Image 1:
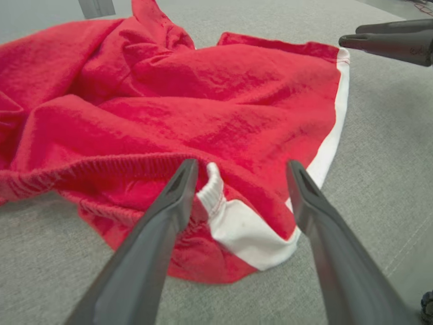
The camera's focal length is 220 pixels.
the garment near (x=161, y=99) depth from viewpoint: 0.157m
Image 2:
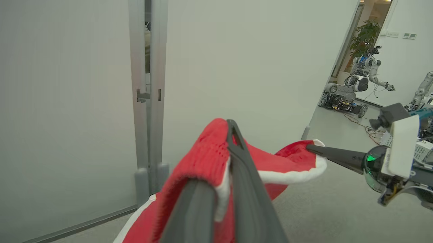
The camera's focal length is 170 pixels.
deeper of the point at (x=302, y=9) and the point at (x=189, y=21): the point at (x=302, y=9)
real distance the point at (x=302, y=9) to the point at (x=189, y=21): 0.469m
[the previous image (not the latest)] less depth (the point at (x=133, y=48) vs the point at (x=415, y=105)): the point at (x=133, y=48)
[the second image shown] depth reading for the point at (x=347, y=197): 0.368m
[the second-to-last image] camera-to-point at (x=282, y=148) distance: 0.156m
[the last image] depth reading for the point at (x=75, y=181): 0.420m
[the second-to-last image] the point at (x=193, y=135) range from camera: 0.146m
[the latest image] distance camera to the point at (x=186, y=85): 0.487m
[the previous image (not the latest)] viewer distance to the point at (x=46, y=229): 0.132m
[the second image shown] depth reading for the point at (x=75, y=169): 0.409m
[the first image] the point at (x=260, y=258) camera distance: 0.128m
